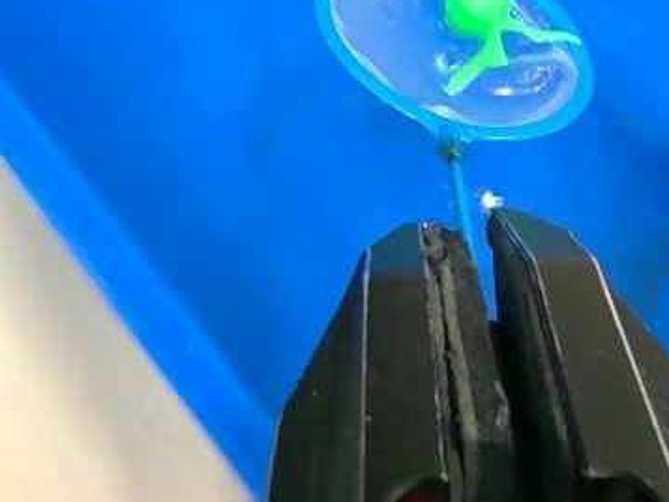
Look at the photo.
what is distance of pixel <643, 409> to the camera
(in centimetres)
I'd say 5.9 cm.
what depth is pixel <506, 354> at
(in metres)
About 0.072 m from the camera.
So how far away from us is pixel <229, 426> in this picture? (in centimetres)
Estimated at 13.1 cm.
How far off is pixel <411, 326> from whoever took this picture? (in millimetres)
Approximately 67 mm.
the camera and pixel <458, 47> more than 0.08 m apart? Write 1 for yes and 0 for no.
1
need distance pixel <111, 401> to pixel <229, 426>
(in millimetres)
~86 mm
